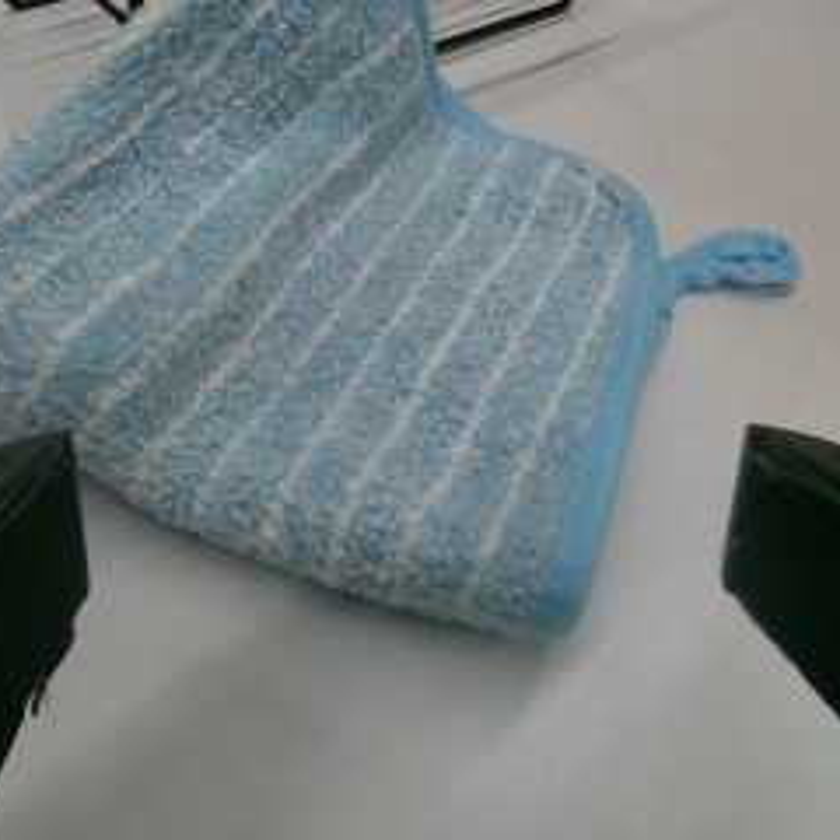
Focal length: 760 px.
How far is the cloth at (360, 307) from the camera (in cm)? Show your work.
Actual size ≈ 13.7 cm
Edges: (56, 107), (615, 474)
Apparent size = √((615 − 56)² + (474 − 107)²) = 669 px
Distance = focal length × actual size / apparent size = 760 × 13.7 / 669 = 15.6 cm
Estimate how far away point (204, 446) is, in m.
0.153
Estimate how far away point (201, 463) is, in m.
0.152
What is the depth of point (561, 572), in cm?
13.5
